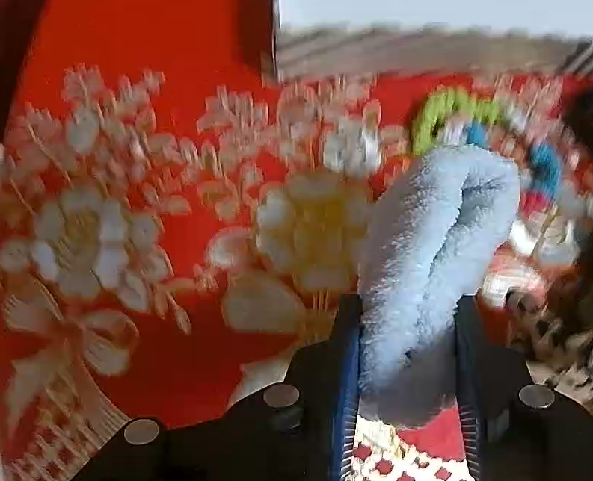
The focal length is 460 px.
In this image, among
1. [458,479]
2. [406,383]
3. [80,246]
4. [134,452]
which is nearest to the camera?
[134,452]

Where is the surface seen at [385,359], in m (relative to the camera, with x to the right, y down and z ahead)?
(0.019, 0.027, 0.099)

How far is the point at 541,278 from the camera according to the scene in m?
0.179

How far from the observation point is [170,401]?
0.166 m

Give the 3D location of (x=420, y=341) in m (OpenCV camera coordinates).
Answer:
(0.027, 0.023, 0.100)

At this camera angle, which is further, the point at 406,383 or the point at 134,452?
the point at 406,383

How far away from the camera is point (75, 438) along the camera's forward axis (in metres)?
0.161

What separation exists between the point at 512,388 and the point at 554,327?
2.52 inches

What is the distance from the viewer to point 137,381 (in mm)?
168

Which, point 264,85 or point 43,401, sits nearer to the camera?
point 43,401

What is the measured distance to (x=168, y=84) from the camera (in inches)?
8.01

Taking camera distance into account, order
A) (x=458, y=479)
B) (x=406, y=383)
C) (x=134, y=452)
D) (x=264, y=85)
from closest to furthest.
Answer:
(x=134, y=452) < (x=406, y=383) < (x=458, y=479) < (x=264, y=85)

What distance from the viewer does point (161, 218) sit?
0.609 feet

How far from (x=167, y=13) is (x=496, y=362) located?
0.224 meters

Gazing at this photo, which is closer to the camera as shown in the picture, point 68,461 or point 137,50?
point 68,461

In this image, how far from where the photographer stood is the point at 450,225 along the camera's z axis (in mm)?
110

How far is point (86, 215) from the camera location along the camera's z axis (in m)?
0.186

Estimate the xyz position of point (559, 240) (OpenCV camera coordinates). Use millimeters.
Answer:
(117, 1, 183)

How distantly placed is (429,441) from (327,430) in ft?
0.362

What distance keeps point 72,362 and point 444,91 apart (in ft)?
0.658

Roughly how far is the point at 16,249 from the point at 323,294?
0.140m

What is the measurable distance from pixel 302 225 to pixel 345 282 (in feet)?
0.094

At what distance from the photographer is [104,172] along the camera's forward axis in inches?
7.53
